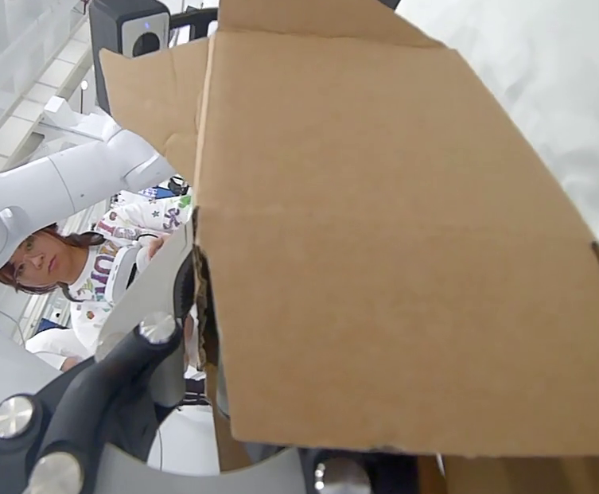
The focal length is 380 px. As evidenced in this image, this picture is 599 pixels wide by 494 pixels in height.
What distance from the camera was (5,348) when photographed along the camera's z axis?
34.6 cm

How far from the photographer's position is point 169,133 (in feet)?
0.442

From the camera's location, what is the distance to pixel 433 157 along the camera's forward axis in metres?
0.094

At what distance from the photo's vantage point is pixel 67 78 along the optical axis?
5.091m

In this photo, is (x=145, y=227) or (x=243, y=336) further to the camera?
(x=145, y=227)

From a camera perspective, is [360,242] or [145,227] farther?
[145,227]

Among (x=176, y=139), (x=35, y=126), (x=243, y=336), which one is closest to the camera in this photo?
(x=243, y=336)

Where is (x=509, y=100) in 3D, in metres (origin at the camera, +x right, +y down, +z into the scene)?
(0.154, -0.109, 0.301)

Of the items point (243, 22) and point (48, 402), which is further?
point (243, 22)

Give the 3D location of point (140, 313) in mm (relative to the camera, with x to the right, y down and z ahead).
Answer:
(-39, 17, 88)

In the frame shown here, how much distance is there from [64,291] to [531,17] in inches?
39.73

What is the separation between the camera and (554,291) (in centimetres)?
8.0

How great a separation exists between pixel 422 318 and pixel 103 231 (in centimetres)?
102.2

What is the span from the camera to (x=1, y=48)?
14.213ft

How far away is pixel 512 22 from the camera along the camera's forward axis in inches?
12.14

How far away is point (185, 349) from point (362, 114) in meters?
0.073

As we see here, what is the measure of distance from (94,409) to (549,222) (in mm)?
99

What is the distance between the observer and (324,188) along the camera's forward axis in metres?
0.081

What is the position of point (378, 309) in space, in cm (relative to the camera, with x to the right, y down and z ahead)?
(1.3, 1.0, 6.9)

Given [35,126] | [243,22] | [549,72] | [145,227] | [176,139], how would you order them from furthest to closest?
[35,126]
[145,227]
[549,72]
[176,139]
[243,22]

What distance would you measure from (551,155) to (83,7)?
25.196ft

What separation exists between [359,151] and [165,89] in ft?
0.261

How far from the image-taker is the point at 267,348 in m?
0.061
